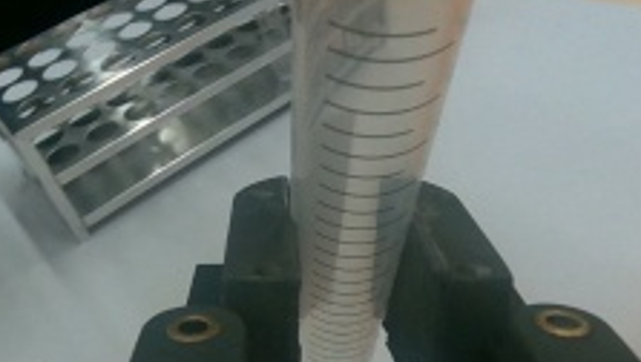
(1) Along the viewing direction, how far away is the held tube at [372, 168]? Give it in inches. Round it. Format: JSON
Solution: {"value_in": 3}
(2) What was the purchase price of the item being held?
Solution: Cannot be determined from the photo.
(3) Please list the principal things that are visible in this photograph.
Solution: The photograph shows a clear tube with graduation marks, dark gripper jaws, a metal rack with round holes and a white surface.
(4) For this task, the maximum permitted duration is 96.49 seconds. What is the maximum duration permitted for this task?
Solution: The maximum permitted duration is 96.49 seconds.
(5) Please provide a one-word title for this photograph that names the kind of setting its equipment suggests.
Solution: Laboratory
